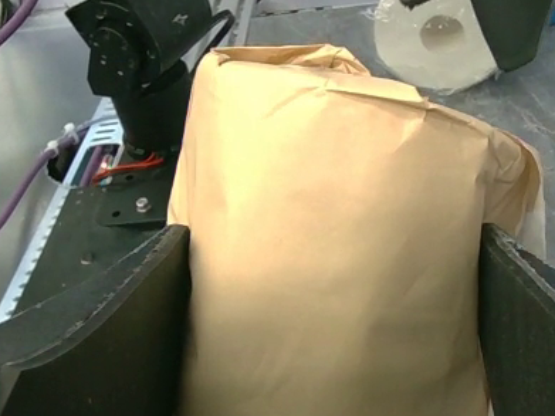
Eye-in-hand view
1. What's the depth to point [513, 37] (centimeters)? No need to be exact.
21 cm
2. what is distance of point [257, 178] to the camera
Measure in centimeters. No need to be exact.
12 cm
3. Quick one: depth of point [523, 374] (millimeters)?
103 mm
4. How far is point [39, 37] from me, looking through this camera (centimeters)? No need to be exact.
72 cm
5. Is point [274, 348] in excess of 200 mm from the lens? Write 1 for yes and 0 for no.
0
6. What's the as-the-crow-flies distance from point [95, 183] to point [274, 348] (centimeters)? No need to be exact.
40 cm
